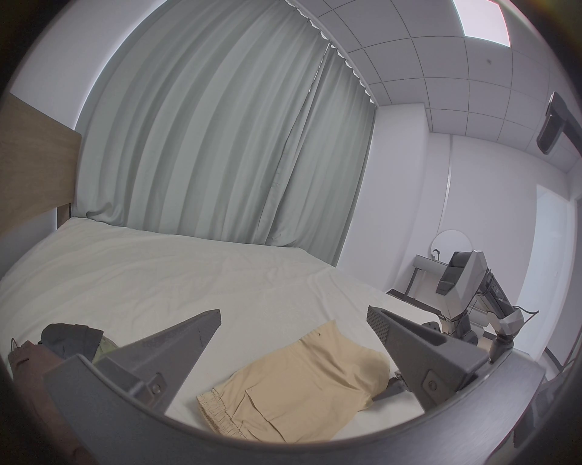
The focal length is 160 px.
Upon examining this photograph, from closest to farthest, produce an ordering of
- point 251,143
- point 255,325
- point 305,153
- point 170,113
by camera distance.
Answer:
point 255,325 → point 170,113 → point 251,143 → point 305,153

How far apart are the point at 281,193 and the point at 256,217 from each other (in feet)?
0.993

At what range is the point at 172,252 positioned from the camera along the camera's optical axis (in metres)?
0.668

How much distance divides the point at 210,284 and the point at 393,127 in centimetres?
287.8

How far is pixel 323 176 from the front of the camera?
162.6 cm

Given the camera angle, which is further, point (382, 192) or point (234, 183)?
point (382, 192)

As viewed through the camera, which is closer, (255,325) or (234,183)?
(255,325)

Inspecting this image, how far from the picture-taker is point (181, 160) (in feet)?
2.650

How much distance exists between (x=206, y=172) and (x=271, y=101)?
2.581ft

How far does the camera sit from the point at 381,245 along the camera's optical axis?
1.875m

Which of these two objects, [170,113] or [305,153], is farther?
[305,153]

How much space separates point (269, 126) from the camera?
1.119 metres

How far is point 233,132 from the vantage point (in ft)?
3.148

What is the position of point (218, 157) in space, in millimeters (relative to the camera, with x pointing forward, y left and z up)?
(960, 494, 518)

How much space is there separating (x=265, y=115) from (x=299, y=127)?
33.1 centimetres

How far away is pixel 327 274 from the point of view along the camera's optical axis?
3.696 feet

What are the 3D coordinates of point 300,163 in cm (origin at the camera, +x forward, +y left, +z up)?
(140.6, -9.4, 65.8)

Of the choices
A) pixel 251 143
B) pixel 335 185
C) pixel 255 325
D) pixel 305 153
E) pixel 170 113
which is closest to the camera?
pixel 255 325

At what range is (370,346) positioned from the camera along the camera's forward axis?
430mm

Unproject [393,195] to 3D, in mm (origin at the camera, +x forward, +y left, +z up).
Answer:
(1821, -1352, 500)

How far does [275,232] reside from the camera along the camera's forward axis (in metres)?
1.495

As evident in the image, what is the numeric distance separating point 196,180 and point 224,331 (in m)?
0.955

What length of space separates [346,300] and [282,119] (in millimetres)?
1432
